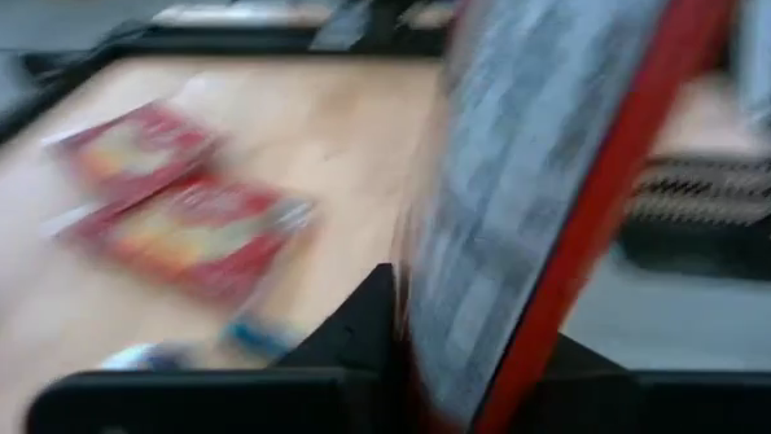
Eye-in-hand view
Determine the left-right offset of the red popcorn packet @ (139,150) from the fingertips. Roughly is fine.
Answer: Left by 9 in
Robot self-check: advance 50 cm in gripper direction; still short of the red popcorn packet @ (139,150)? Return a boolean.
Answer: False
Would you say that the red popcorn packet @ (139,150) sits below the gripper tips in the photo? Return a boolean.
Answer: False
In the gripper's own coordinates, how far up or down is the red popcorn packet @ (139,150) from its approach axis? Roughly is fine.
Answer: Down by 1 in
